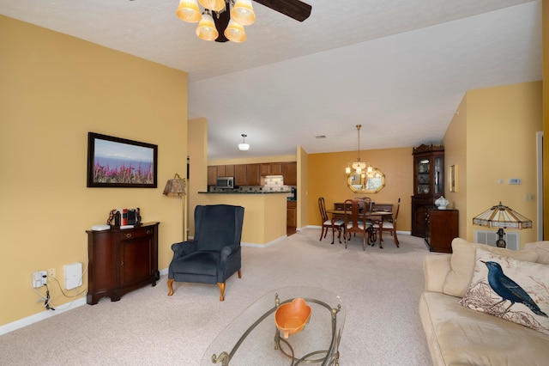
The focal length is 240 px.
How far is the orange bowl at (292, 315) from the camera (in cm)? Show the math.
Edges: (275, 325), (310, 307)
Real size ≈ 24.6 cm
Apparent size = √((310 − 275)² + (325 − 307)²) = 39 px
Depth = focal length × real size / apparent size = 240 × 24.6 / 39 = 151.4 cm
